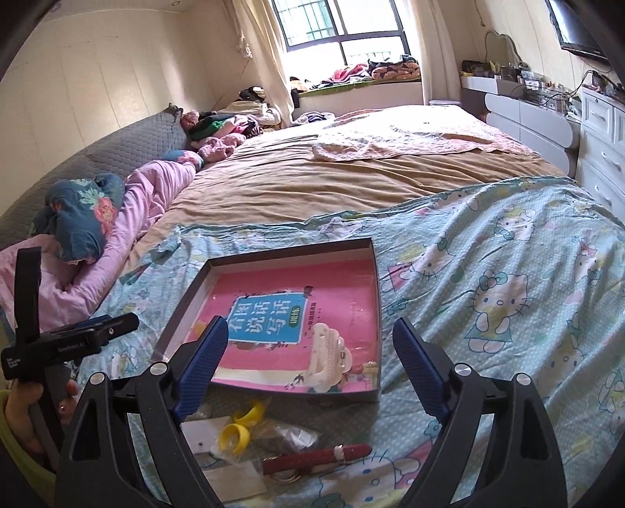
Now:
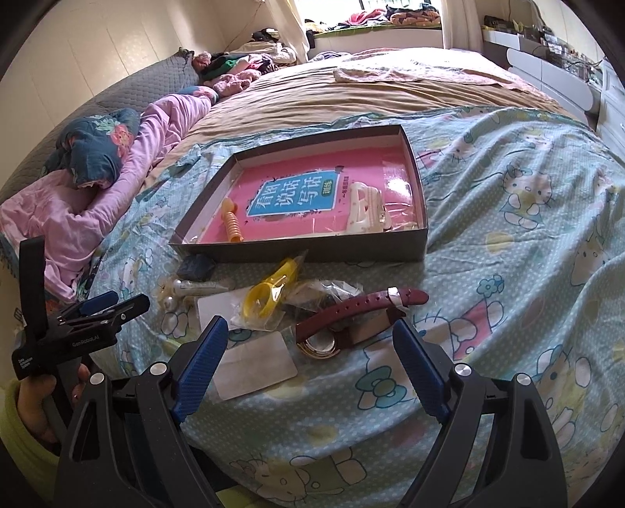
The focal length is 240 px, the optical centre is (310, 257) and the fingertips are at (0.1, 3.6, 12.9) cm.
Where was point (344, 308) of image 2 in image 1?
[298, 461]
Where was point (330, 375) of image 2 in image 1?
[292, 495]
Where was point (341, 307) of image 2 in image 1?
[295, 458]
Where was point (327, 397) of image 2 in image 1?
out of view
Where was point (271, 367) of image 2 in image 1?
[245, 486]
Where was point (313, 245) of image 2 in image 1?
[275, 394]
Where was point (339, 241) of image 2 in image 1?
[297, 395]
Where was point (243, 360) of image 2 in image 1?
[222, 479]
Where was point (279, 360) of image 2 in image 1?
[251, 483]
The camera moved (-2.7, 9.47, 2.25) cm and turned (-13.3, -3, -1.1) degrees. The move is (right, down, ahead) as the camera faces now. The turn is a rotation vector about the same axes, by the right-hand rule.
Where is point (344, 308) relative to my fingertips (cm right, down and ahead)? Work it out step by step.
Same point in image 1: (298, 461)
Lens distortion: too large to triangulate
Estimated depth ~ 15.6 cm
Right of the camera = (x - centre x) * depth / focal length = (344 - 310) * 15.6 / 240 = 2.2 cm
Down from the camera = (y - centre y) * depth / focal length = (308 - 257) * 15.6 / 240 = 3.3 cm
Offset = (right, down, depth) - fingertips = (2.2, 3.3, 15.6) - (0.1, 3.6, 12.9) = (2.1, -0.3, 2.7) cm
Is that point where the fingertips would close? no
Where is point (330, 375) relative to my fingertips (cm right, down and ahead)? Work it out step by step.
Same point in image 1: (292, 495)
Lens distortion: too large to triangulate
Estimated depth ~ 16.3 cm
Right of the camera ~ 1.5 cm
Down from the camera ~ 8.8 cm
Offset = (right, down, depth) - fingertips = (1.5, 8.8, 16.3) - (0.1, 3.6, 12.9) = (1.4, 5.2, 3.4) cm
Is that point where the fingertips would close? no
